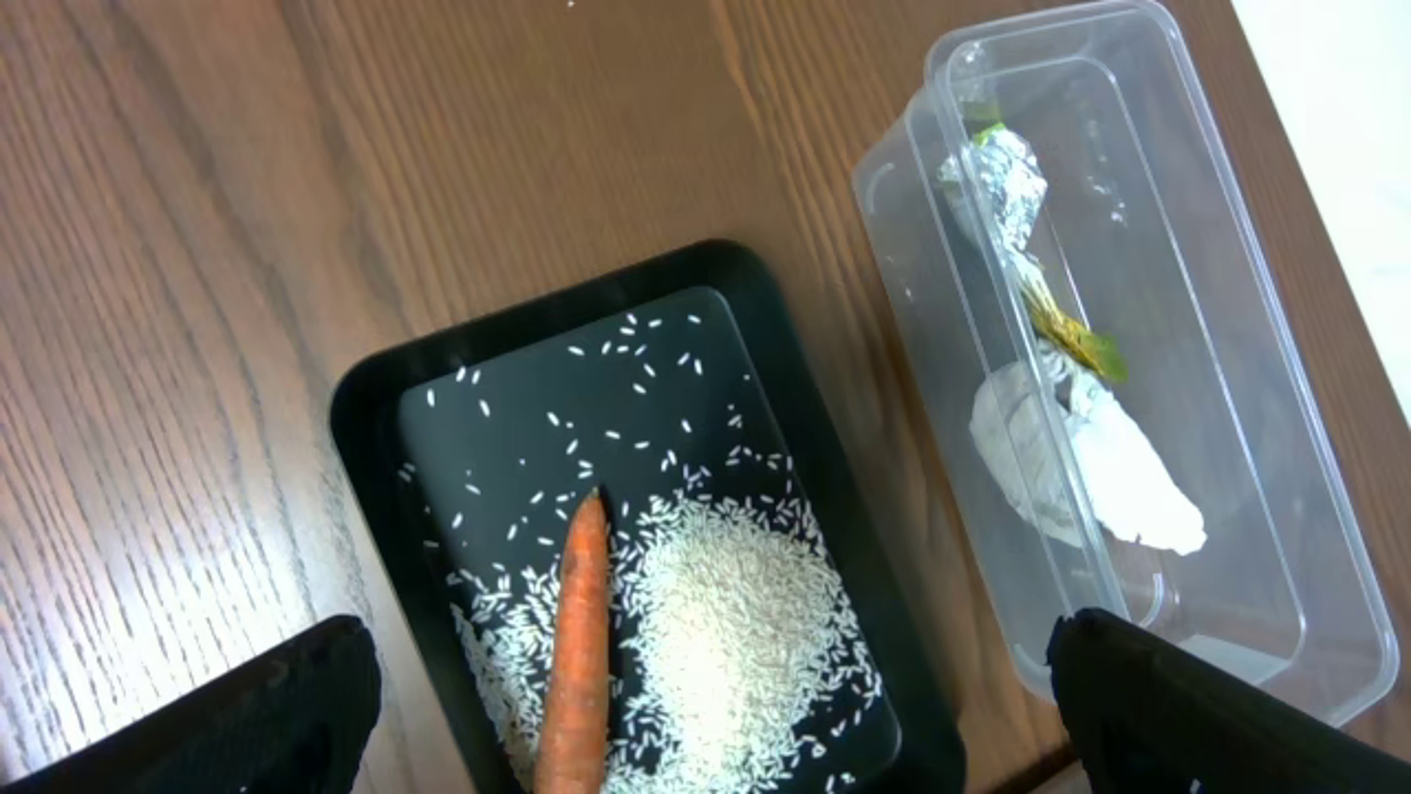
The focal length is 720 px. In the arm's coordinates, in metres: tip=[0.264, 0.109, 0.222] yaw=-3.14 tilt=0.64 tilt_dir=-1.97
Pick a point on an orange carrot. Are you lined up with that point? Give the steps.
Orange carrot: pixel (565, 720)
Spot straight below the gripper: (560, 534)
Offset right in the picture ≈ 0.003 m
Offset up in the picture ≈ -0.073 m
Picture right, in the arm's axes = (cos(yaw), sin(yaw)) = (cos(-3.14), sin(-3.14)) = (-1.000, -0.002)
Picture up, in the arm's axes = (-sin(yaw), cos(yaw)) = (0.002, -1.000)
Move = offset right × picture right + offset up × picture up = 0.003 × (-1.000, -0.002) + (-0.073) × (0.002, -1.000) = (-0.003, 0.073) m
Target = tip + move = (0.264, 0.109) + (-0.003, 0.073) = (0.261, 0.182) m
Distance to move = √((-0.003)² + 0.073²) = 0.073 m
Lined up (within 0.02 m)? 0.073 ≥ 0.02, so no
